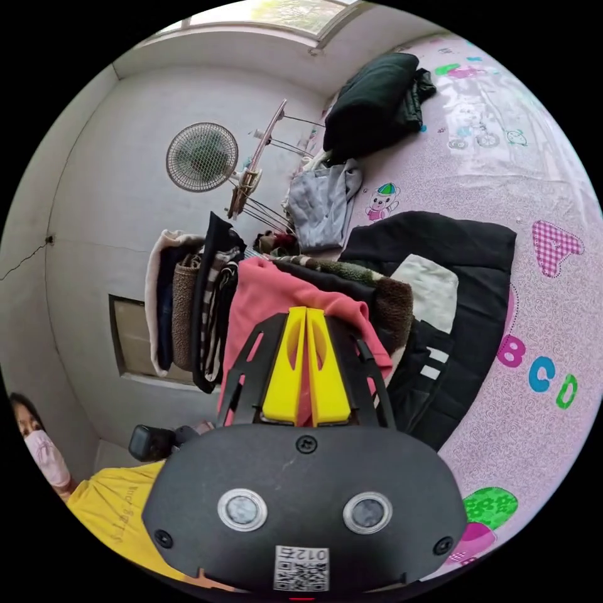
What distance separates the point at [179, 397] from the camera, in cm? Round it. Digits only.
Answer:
146
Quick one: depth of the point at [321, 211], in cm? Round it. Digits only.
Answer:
57
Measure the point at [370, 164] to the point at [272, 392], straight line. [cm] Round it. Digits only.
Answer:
64
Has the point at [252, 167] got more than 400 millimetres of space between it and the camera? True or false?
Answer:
true
